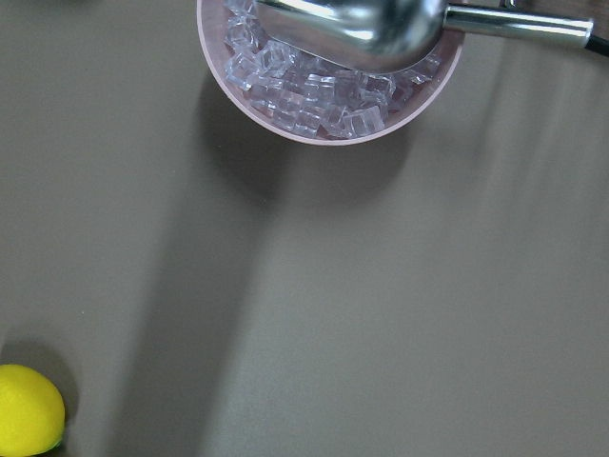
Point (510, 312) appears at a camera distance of 408 millimeters.
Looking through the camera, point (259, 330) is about 408 millimeters away.
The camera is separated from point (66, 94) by 413 millimeters.
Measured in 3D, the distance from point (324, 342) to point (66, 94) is 335 millimeters.
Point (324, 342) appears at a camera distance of 408 millimeters.
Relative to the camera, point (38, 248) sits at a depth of 410 millimeters.
